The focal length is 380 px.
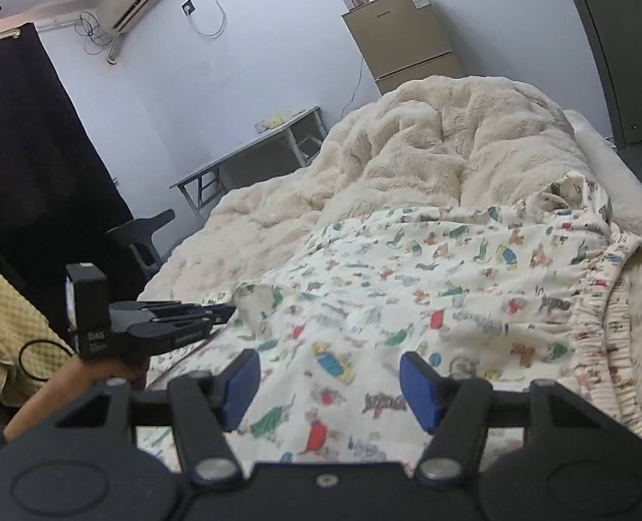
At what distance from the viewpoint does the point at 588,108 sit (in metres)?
1.45

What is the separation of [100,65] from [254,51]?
1.33 m

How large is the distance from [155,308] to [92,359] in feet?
0.33

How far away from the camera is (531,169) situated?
1.356 feet

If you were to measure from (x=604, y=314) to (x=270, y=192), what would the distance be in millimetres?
1263

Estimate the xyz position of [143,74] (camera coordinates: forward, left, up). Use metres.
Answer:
(2.423, 1.347, 1.413)

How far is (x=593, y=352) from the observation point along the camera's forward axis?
0.17 meters

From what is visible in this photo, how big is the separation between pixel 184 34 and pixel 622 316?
2725mm

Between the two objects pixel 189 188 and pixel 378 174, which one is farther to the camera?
pixel 189 188

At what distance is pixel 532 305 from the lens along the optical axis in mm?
217

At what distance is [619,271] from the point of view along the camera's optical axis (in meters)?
0.21

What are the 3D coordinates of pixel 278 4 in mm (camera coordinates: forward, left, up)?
(1810, 250, 1452)

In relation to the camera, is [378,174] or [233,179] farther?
[233,179]

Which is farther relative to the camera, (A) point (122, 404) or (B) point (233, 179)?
(B) point (233, 179)

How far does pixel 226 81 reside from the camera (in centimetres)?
222.1

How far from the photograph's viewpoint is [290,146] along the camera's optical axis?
1.91m

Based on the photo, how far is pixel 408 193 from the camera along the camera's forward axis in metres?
0.51

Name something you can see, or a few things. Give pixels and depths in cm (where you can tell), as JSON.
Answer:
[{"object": "gathered elastic band", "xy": [594, 304]}, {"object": "small desk", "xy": [273, 133], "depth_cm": 184.1}, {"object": "brown fridge", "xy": [399, 36], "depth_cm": 135.0}, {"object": "chair", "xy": [146, 237], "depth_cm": 168.7}, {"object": "thick cream blanket", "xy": [445, 155], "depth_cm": 56.7}]
